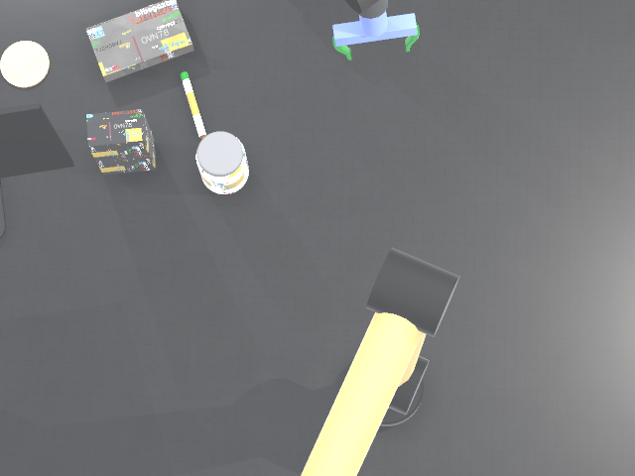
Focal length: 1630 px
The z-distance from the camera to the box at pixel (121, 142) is 2.78 meters.
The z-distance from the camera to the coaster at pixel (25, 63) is 3.00 meters.
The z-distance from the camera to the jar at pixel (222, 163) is 2.82 meters.
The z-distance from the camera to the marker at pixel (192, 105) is 2.96 meters.
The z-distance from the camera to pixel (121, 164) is 2.89 meters.
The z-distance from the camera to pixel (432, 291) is 2.33 meters.
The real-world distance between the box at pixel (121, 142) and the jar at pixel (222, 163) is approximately 0.18 meters.
